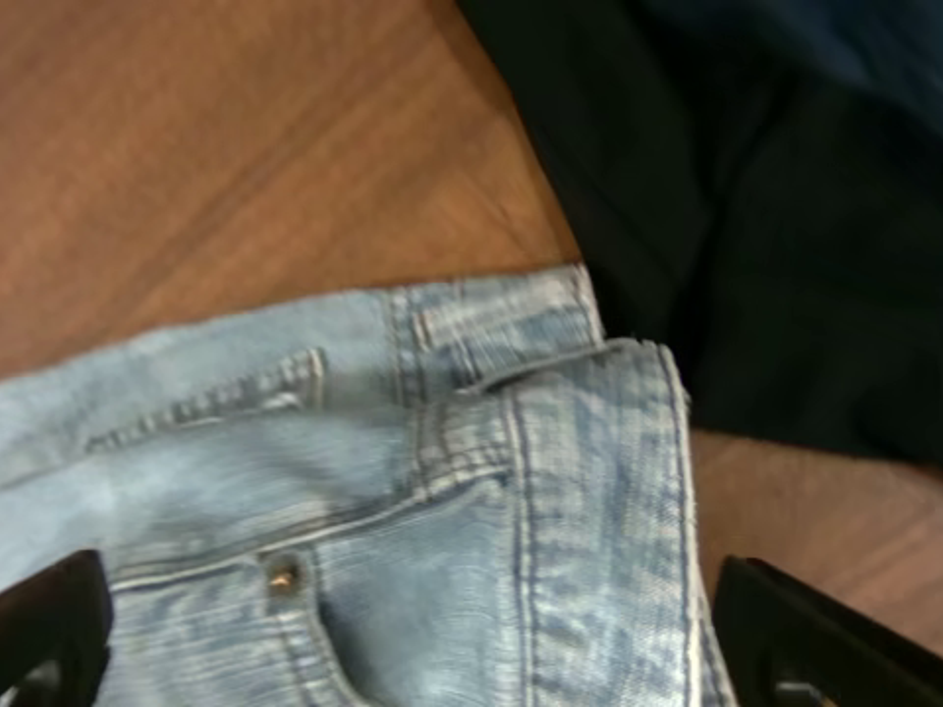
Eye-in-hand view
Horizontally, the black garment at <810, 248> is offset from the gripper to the right.
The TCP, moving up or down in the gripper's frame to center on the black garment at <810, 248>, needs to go 2.5 centimeters up.
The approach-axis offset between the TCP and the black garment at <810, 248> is 9.6 centimeters.
